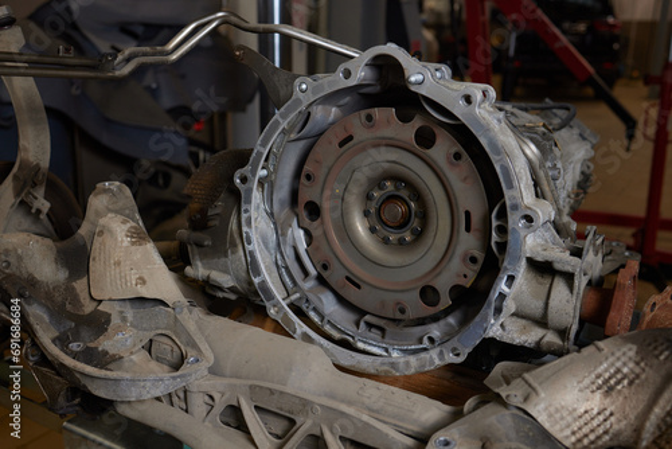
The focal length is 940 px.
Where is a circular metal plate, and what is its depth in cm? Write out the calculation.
Pixel: (394, 213)
Endpoints: (354, 116), (434, 312)
Size in pixels = sqrt((434 - 354)^2 + (312 - 116)^2) = 212 px
Physical size: about 27.5 cm
Distance from the camera = focal length * physical size / size in pixels = 940 * 27.5 / 212 = 121.9 cm
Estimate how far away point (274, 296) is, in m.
1.266
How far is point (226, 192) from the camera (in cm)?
132.5
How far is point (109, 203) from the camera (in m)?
1.295
